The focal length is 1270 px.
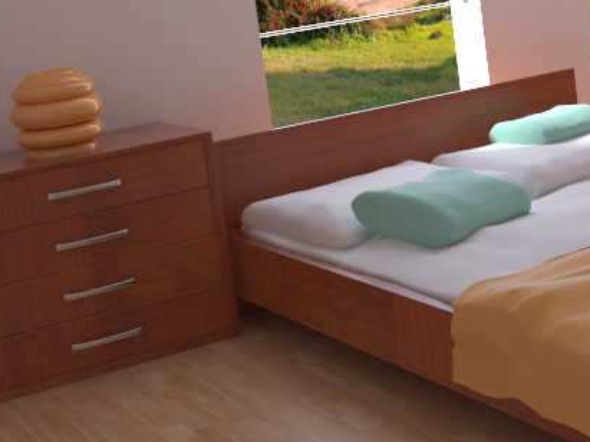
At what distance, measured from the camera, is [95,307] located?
361 cm

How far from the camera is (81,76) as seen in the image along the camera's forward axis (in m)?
3.62

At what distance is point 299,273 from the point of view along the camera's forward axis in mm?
3477

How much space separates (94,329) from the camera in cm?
362

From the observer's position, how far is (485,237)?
3.26 metres

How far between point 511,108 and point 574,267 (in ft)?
5.28

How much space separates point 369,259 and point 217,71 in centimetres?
113

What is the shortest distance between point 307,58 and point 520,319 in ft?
13.6

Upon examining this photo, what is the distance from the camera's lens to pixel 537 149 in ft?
12.8

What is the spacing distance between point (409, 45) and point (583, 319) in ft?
14.4

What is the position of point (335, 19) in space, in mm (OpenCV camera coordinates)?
(211, -1056, 6608)

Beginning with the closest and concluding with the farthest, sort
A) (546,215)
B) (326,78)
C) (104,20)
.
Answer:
1. (546,215)
2. (104,20)
3. (326,78)

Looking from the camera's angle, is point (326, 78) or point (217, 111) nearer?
point (217, 111)

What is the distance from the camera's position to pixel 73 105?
11.7 ft

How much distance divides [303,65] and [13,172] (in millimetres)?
3309

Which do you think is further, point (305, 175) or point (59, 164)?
point (305, 175)

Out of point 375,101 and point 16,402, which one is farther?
point 375,101

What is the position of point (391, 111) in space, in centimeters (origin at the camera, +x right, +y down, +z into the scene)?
(31, -36, 416)

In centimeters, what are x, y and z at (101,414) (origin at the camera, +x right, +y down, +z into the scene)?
(-50, 49, 333)

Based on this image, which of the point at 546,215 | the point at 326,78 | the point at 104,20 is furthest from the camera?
the point at 326,78

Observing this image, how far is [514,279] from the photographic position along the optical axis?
112 inches

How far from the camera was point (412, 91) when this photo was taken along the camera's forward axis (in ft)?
22.3

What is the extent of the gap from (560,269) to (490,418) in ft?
1.26
